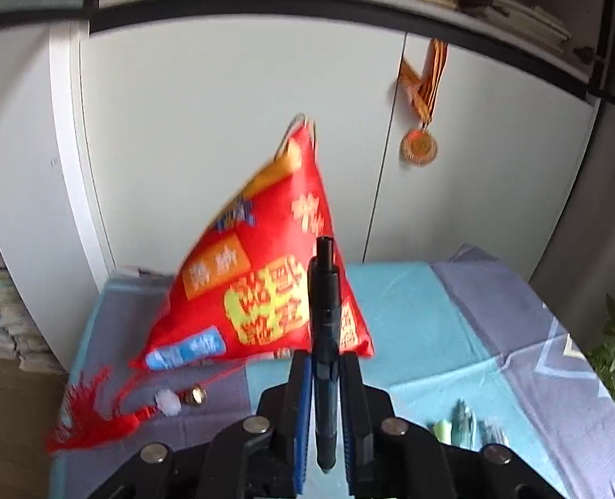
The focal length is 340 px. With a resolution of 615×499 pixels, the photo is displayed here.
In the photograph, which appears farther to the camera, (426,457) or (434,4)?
(434,4)

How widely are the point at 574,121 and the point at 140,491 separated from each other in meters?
0.88

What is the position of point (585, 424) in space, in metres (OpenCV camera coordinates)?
(0.296, 0.181, 0.226)

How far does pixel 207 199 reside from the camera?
1.851 feet

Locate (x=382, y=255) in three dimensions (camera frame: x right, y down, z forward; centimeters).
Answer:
(15.8, 1.1, 69.2)

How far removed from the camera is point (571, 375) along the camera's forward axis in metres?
0.28

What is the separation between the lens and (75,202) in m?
0.47

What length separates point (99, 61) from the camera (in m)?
0.39

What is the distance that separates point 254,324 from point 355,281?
19.7 centimetres

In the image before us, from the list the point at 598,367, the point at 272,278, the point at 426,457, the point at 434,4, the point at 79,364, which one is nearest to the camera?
the point at 426,457

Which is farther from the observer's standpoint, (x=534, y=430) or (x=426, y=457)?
(x=534, y=430)

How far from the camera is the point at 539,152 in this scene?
58.5 cm

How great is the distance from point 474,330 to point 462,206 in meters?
0.38

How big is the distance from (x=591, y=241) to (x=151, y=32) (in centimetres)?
104.1

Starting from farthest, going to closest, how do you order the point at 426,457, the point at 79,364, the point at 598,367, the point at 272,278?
the point at 598,367 → the point at 79,364 → the point at 272,278 → the point at 426,457

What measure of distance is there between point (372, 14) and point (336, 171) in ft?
0.93

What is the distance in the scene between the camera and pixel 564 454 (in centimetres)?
20.2

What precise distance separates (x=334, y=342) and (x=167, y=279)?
12.78 inches

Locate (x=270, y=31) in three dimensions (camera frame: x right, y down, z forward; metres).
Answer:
(-0.059, -0.327, 0.419)

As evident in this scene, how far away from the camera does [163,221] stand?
57.2 centimetres

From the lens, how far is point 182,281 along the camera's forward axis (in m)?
0.23

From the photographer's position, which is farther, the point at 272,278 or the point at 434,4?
the point at 434,4

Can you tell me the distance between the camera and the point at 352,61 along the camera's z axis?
46.1 cm
